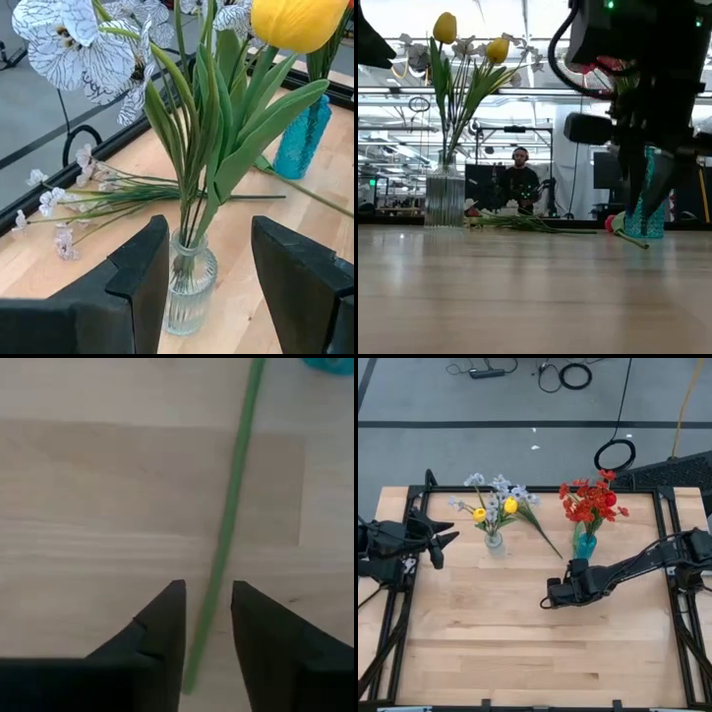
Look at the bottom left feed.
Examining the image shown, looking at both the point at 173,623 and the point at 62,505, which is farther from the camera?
the point at 62,505

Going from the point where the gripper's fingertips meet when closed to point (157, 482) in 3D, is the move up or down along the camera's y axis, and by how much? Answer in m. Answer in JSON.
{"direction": "up", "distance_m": 0.042}

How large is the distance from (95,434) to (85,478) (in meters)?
0.02

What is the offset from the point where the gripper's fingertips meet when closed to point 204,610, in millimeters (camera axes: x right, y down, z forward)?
(1, 14, 29)

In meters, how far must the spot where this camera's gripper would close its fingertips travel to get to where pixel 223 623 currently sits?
0.04

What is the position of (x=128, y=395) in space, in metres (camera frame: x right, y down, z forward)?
(-0.022, -0.063, 0.144)

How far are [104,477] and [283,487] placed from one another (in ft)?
0.26

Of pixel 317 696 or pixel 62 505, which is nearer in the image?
pixel 317 696

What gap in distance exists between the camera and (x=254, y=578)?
136mm

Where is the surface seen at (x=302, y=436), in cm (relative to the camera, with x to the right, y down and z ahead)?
(5.4, -4.2, 13.5)

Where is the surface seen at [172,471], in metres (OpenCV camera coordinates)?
(-0.002, -0.028, 0.141)

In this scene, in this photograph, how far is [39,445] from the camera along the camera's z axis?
0.15 m

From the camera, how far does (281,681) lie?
6.6cm

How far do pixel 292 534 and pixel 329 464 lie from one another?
0.03 meters

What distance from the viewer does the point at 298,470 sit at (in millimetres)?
135

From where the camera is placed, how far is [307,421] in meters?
0.14

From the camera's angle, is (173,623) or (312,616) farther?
(312,616)

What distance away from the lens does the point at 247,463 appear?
0.451ft

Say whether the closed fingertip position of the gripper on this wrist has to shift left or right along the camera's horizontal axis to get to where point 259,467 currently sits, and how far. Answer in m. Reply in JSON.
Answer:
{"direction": "right", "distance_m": 0.024}

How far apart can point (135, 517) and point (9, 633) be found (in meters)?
0.08

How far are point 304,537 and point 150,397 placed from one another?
0.300ft

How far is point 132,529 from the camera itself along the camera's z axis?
14.3 centimetres

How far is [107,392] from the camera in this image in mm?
145

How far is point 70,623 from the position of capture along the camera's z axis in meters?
0.14

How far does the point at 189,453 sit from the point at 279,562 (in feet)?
0.20
